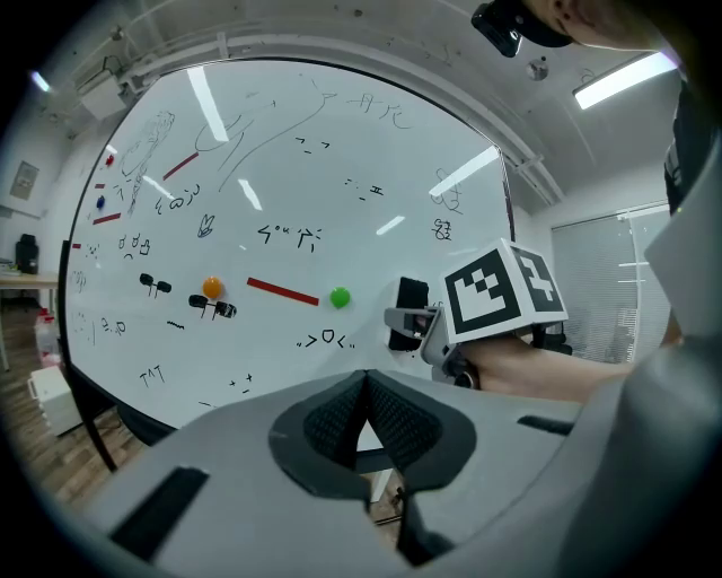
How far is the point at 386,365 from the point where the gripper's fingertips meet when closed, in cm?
18.2

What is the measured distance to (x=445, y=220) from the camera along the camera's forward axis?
1.024ft

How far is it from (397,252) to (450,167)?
0.888ft

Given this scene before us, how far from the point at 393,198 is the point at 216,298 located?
0.33 m

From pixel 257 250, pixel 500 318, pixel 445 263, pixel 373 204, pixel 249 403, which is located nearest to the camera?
pixel 249 403

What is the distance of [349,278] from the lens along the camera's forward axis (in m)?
0.26

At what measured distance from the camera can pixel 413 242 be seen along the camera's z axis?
0.949 ft

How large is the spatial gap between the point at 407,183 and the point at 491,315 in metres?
0.29

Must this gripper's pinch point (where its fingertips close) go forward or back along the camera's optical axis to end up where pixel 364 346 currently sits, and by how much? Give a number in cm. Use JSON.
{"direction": "forward", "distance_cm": 15.2}

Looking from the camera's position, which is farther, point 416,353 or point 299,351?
point 416,353

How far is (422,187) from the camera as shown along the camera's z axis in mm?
299

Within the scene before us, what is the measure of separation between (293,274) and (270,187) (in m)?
0.14

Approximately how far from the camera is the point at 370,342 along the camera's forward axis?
264 millimetres

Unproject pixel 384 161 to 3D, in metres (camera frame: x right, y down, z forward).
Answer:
(0.040, -0.236, 0.276)

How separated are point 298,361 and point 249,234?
201mm

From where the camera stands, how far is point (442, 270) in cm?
30.7

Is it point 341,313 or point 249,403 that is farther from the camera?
point 341,313

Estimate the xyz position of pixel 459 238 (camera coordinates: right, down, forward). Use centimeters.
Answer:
(20.3, -10.3, 32.3)

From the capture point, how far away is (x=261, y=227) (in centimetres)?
22.0

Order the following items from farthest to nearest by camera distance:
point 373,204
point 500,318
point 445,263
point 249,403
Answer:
1. point 445,263
2. point 373,204
3. point 500,318
4. point 249,403

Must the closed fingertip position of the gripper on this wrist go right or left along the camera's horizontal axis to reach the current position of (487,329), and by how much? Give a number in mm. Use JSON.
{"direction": "right", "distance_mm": 78}

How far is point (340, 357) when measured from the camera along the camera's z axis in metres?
0.25

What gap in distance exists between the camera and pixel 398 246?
0.28 metres

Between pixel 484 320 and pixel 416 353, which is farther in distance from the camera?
pixel 416 353

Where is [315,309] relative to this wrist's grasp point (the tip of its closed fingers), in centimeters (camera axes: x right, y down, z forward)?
(-7.7, -2.1, 13.1)

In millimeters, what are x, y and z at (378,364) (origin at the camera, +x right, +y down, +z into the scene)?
(26, 127, 268)

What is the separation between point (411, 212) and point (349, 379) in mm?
290
